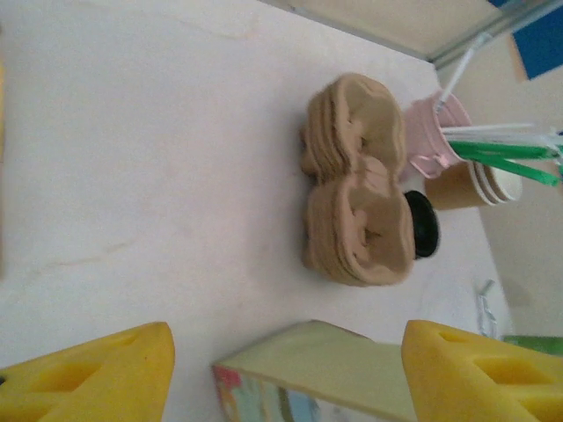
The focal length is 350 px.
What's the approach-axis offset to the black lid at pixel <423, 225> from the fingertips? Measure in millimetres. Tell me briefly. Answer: About 352 mm.
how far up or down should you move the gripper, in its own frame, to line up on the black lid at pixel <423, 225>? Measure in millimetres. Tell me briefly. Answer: Move the gripper 153 mm down.
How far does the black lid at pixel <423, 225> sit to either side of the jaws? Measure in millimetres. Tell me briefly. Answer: About 191 mm to the right.
